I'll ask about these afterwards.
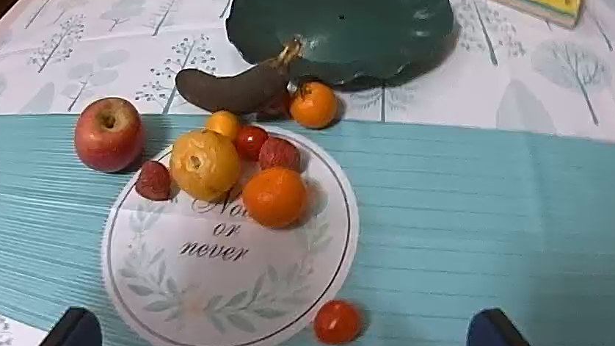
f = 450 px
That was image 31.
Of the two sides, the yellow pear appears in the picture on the left.
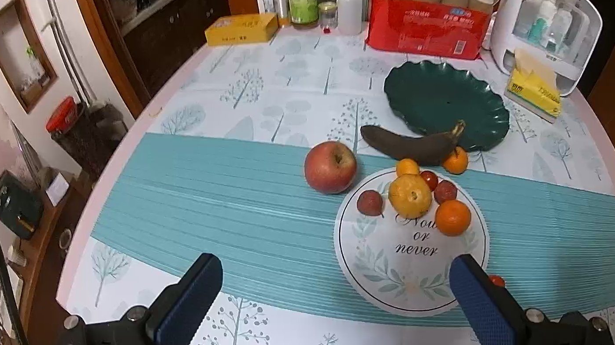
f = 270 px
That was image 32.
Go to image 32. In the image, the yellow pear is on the right.
